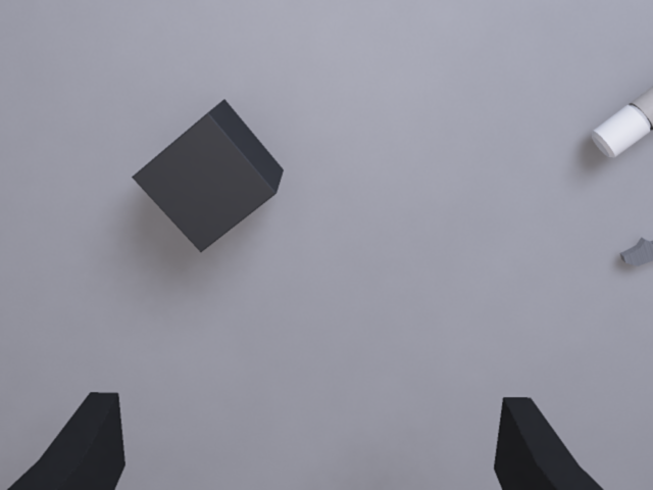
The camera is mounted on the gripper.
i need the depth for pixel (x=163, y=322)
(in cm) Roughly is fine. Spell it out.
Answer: Twenty centimetres.
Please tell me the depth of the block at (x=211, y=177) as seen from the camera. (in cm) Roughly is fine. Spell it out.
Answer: Sixteen centimetres.
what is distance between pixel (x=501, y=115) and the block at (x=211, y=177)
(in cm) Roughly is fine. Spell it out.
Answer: Eight centimetres.
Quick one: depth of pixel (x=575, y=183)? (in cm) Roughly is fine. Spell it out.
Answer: Eighteen centimetres.
